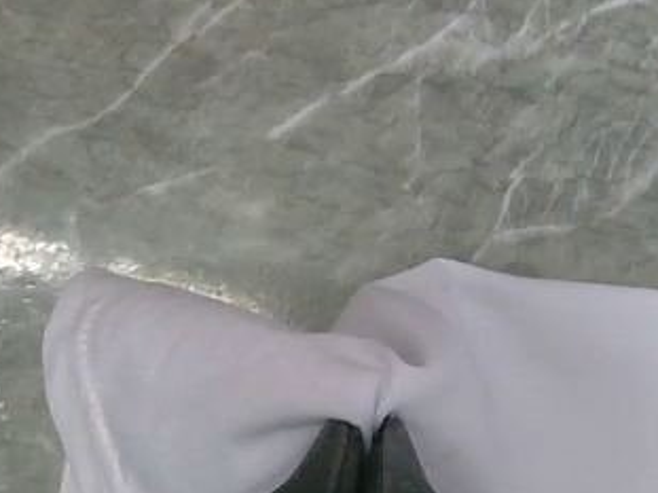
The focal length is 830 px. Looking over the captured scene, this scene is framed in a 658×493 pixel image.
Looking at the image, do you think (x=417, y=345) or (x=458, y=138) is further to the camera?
(x=458, y=138)

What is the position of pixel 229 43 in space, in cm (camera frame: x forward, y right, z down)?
(29.1, -3.3, -6.7)

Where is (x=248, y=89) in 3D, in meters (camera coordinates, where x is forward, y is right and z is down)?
(0.288, -0.026, -0.052)

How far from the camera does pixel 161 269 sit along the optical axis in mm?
273

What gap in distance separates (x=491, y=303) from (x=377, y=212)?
5.0 cm

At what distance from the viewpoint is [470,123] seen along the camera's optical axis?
293 millimetres

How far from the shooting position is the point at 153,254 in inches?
10.78

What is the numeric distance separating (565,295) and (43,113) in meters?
0.18

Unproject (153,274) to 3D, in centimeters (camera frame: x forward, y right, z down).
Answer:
(27.2, -5.6, 0.9)

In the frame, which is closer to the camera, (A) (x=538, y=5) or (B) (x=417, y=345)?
(B) (x=417, y=345)

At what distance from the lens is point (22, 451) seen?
258mm

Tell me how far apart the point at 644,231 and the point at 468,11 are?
0.10 meters

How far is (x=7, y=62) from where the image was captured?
0.28m

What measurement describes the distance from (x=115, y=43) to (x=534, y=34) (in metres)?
0.14

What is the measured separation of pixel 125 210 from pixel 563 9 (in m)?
0.17

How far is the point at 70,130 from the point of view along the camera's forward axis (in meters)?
0.28

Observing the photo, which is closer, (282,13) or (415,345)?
(415,345)

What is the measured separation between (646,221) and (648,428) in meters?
0.07

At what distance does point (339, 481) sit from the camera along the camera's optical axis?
10.8cm

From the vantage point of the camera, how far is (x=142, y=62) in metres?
0.29

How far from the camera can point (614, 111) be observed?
299mm
